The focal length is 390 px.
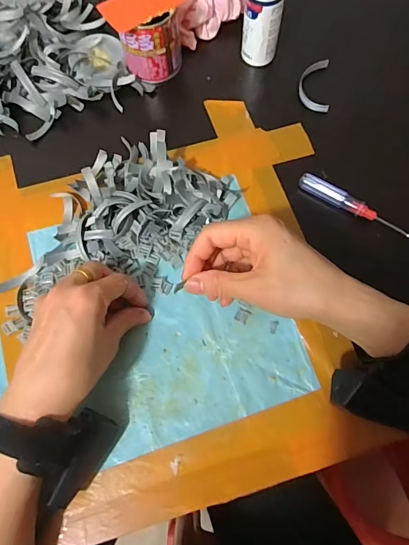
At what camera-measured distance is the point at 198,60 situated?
48.1 cm

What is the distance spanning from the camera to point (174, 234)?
38.2cm

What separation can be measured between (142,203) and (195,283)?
0.371 feet

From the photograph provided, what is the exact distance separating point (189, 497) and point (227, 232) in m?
0.214

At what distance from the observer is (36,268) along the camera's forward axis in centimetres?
37.9

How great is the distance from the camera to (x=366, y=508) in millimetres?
788

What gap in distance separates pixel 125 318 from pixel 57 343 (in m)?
0.074

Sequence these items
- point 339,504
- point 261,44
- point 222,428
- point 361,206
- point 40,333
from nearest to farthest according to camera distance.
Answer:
point 40,333 → point 222,428 → point 361,206 → point 261,44 → point 339,504

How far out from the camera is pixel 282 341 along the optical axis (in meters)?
0.352

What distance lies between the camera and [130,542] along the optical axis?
91.7 centimetres

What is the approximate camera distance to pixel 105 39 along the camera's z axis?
18.34 inches

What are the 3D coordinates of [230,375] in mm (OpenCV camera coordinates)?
(23, 92, 343)

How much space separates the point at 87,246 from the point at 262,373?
20.3 cm

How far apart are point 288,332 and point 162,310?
4.67 inches

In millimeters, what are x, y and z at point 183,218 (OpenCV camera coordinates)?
(-20, -53, 382)

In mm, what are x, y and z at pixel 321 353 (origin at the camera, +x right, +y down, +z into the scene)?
(106, 73, 351)

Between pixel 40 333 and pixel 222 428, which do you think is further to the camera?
pixel 222 428

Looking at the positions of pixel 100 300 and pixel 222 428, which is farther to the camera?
pixel 222 428

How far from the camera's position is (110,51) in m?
0.459

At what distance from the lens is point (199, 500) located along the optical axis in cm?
30.9

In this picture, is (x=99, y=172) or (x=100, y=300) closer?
(x=100, y=300)

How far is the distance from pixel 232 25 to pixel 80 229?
1.031 feet

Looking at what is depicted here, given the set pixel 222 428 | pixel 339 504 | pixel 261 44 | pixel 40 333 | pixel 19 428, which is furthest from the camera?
pixel 339 504
